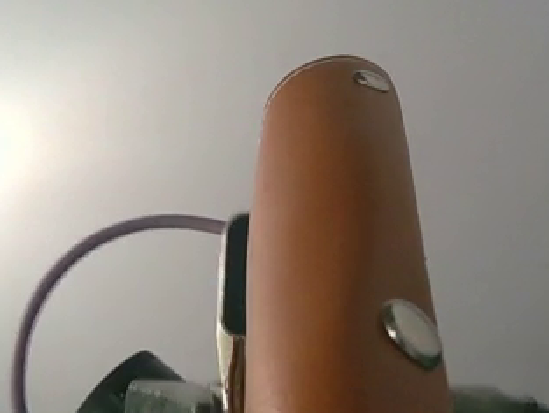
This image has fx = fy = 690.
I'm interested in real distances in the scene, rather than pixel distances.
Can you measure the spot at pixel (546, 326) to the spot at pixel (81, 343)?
50 centimeters
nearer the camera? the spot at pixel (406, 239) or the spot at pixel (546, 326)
the spot at pixel (406, 239)
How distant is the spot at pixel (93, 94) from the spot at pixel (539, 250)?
49 centimeters
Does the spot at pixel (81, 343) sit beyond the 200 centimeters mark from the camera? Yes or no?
no
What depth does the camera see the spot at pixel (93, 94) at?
72 centimeters
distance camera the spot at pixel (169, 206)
73 centimeters
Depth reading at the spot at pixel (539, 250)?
72 centimeters
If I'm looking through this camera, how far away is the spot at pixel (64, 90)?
72 centimeters
